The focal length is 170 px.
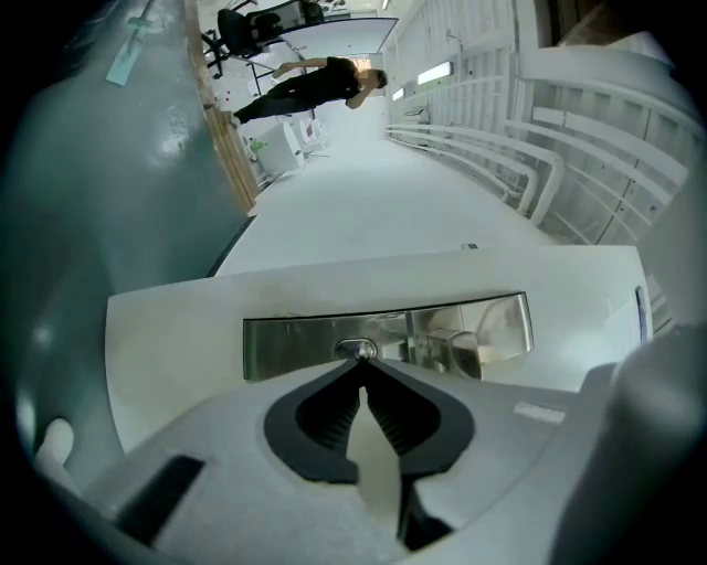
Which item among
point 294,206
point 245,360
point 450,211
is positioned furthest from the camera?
point 294,206

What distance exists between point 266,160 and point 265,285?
2.708 metres

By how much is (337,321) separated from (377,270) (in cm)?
6.9

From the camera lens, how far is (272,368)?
0.149 meters

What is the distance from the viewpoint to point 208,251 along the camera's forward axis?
0.816m

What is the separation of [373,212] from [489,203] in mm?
1010

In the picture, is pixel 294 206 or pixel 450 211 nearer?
pixel 450 211

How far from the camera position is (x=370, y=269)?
18.4 centimetres

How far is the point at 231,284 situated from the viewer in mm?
189

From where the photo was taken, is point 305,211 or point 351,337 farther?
point 305,211

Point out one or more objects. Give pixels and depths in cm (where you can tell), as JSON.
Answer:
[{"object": "key", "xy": [356, 351]}, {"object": "steel lock plate", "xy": [388, 337], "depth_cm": 15.4}]

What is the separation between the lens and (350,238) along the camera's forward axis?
1048 millimetres

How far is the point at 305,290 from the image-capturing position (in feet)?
0.588

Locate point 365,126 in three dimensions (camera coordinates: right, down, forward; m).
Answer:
(0.219, -4.185, 3.562)

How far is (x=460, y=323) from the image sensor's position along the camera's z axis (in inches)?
5.97

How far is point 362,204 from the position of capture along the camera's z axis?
128.0cm

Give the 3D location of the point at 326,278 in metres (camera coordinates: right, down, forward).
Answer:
(-0.034, -0.002, 0.184)

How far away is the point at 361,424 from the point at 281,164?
111.14 inches
